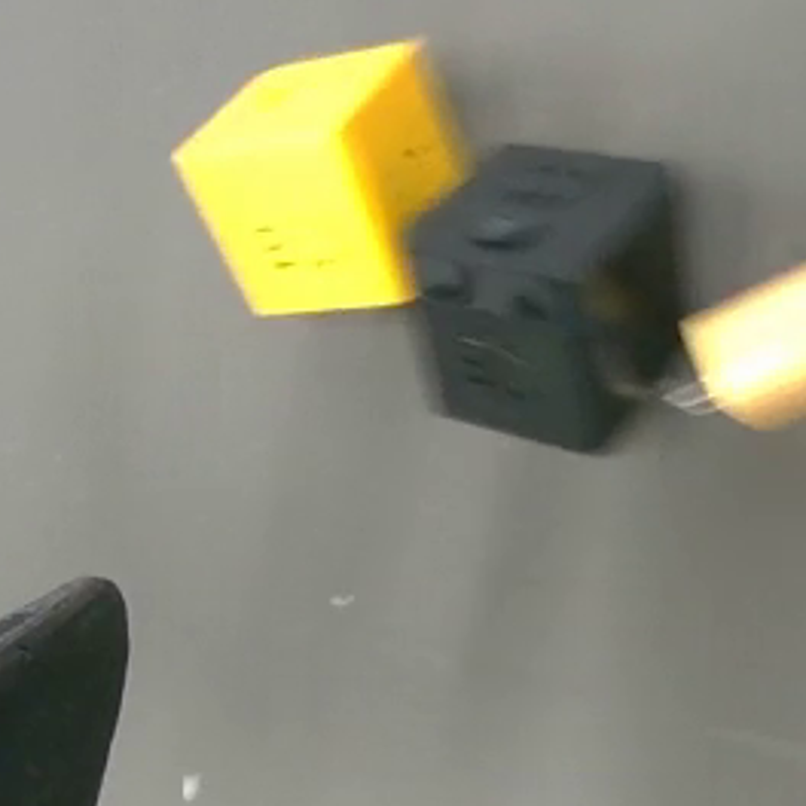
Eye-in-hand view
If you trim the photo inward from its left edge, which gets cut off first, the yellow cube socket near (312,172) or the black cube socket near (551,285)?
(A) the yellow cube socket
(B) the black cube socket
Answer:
(A)
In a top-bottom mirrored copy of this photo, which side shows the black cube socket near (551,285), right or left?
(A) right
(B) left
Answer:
(A)
